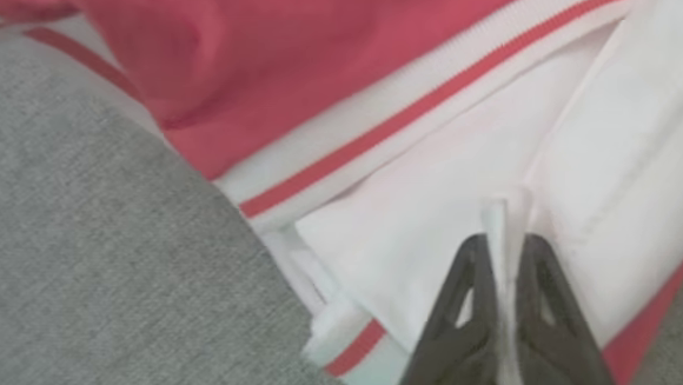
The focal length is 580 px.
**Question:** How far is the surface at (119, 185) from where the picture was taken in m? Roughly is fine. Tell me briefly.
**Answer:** 0.17 meters from the camera.

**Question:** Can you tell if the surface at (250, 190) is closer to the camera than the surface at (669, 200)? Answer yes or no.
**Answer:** No.

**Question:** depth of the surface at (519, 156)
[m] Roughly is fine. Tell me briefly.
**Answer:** 0.12 meters or so.

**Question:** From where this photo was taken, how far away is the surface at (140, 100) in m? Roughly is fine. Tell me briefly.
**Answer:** About 0.13 meters from the camera.

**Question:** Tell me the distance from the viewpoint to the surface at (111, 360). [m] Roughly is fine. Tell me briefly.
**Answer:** I'd say 0.15 meters.

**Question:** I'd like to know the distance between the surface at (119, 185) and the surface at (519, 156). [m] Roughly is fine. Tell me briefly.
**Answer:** Straight line: 0.11 meters.

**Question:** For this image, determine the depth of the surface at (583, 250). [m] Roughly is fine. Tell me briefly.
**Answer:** 0.10 meters from the camera.

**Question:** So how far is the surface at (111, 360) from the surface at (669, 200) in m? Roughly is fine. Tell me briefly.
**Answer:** 0.13 meters or so.

